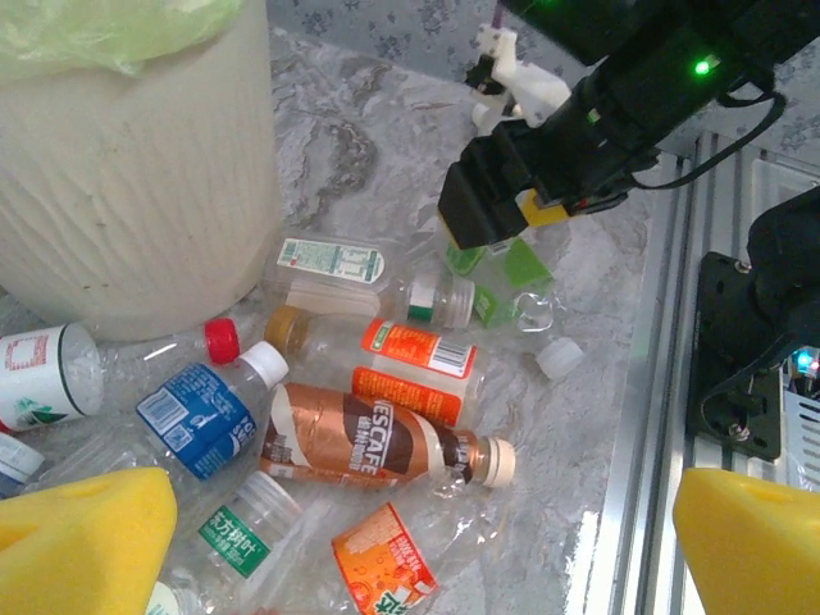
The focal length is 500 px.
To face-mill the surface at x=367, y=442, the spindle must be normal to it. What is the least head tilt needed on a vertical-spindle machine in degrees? Roughly 24°
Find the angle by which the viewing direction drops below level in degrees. Roughly 56°
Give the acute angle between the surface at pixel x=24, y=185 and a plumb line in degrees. Roughly 6°
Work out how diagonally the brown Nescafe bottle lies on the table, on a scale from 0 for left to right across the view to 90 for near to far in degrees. Roughly 4°
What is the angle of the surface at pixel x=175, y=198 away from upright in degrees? Roughly 4°
